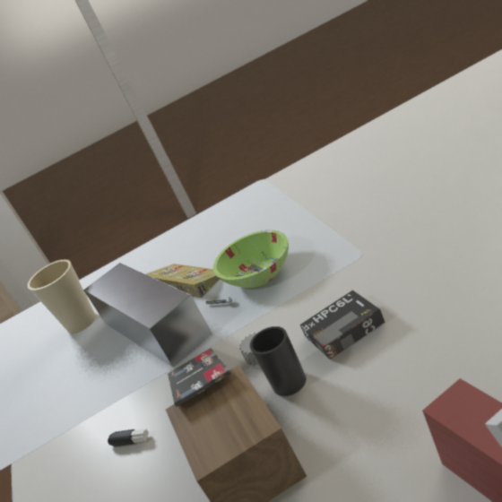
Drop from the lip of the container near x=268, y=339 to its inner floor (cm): 5.4
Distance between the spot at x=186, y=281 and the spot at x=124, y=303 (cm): 10.3
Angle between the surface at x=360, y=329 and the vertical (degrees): 1
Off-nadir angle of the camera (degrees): 61
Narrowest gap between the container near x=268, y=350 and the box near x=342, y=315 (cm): 2.9
